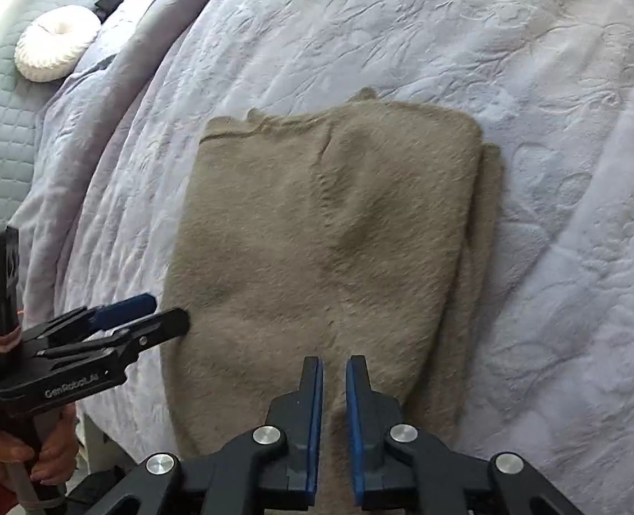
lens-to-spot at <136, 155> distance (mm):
462
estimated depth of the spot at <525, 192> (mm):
173
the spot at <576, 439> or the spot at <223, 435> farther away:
spot at <223, 435>
